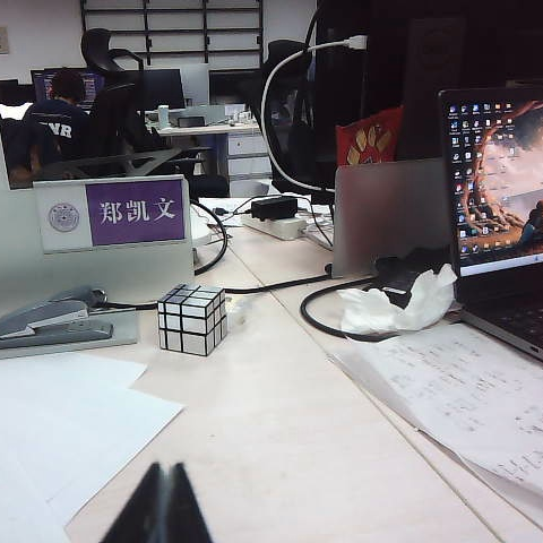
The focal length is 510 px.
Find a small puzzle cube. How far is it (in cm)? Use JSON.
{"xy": [190, 311], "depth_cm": 53.4}
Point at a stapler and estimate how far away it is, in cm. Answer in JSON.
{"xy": [60, 319], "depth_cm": 58.1}
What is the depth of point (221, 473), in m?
0.376
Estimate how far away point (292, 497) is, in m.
0.351
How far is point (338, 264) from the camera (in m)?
0.736
